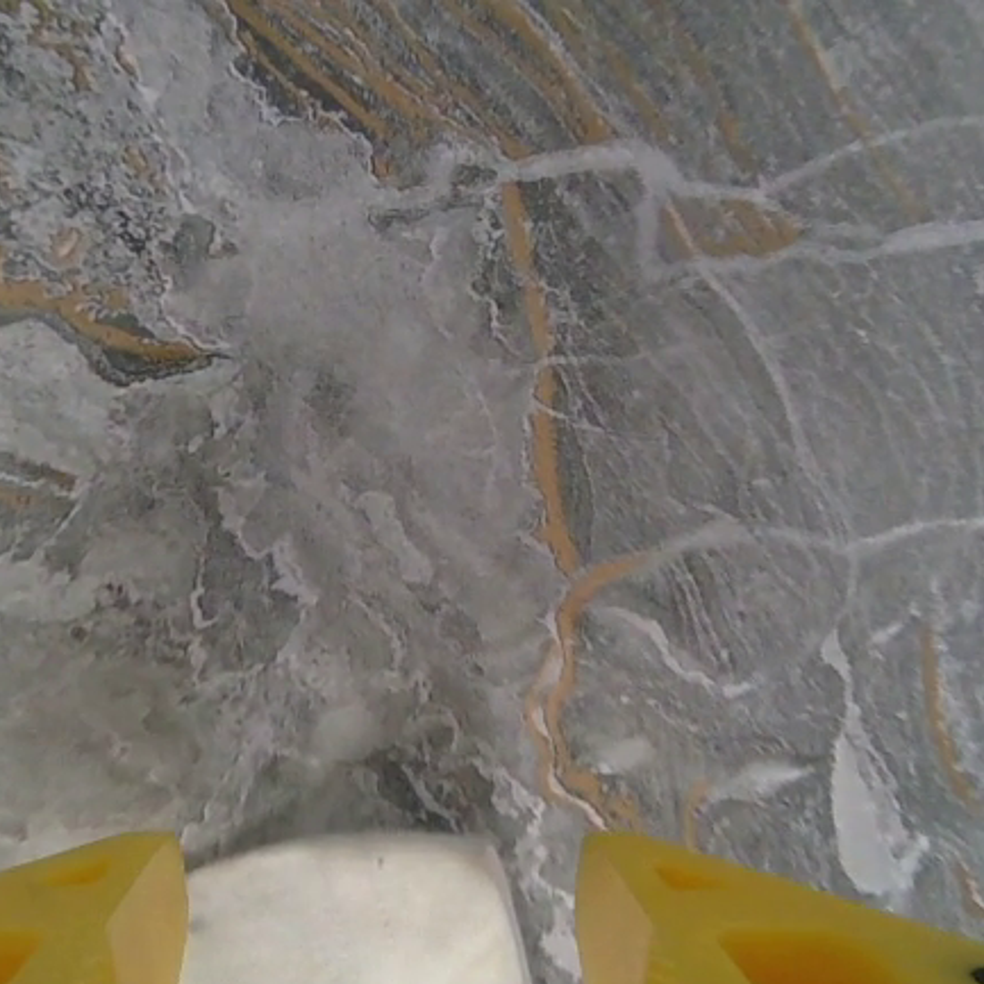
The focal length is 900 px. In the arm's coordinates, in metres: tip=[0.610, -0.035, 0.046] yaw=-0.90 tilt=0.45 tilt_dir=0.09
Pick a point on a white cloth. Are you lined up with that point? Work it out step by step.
White cloth: at (353, 964)
Where the gripper would land: (340, 814)
Offset right in the picture: about 0.002 m
Offset up in the picture: about -0.020 m
Picture right, in the arm's axes = (cos(yaw), sin(yaw)) = (cos(-0.90), sin(-0.90)) = (0.622, -0.783)
Picture up, in the arm's axes = (-sin(yaw), cos(yaw)) = (0.783, 0.622)
Move = offset right * picture right + offset up * picture up = 0.002 * (0.622, -0.783) + (-0.020) * (0.783, 0.622) = (-0.014, -0.014) m
Target = tip + move = (0.610, -0.035) + (-0.014, -0.014) = (0.596, -0.049) m
Distance to move = sqrt((-0.014)^2 + (-0.014)^2) = 0.01980 m
Lined up (within 0.02 m)? 0.01980 < 0.02, so yes
